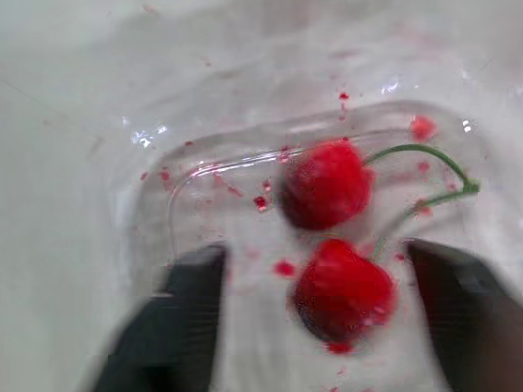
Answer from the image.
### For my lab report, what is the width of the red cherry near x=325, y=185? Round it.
Best guess: 3 cm.

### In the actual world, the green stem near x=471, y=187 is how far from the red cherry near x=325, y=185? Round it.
It comes to 5 cm.

